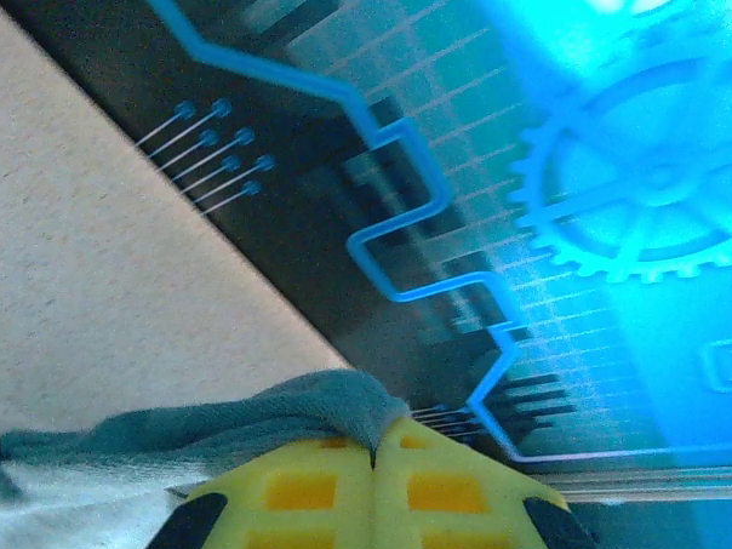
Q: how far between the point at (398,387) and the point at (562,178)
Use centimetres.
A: 45.7
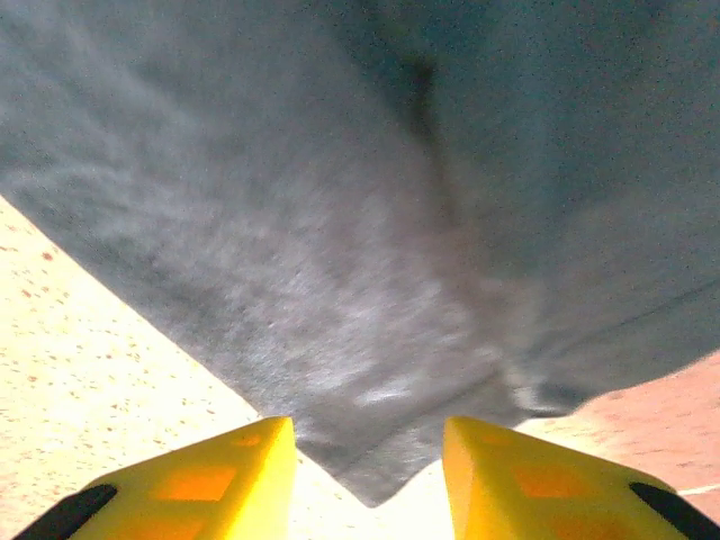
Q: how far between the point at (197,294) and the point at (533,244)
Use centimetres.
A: 11.4
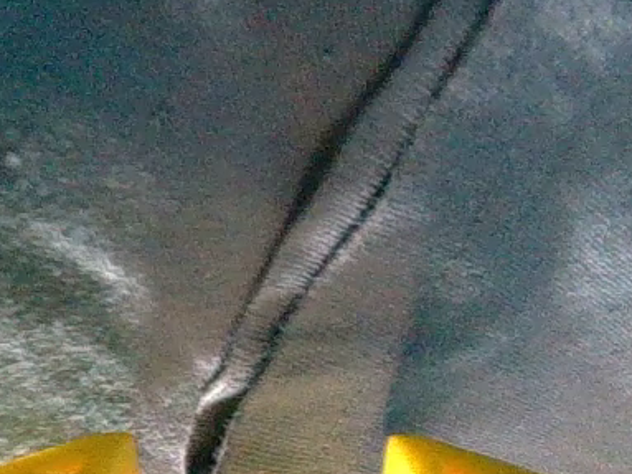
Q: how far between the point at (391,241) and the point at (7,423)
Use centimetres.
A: 6.5
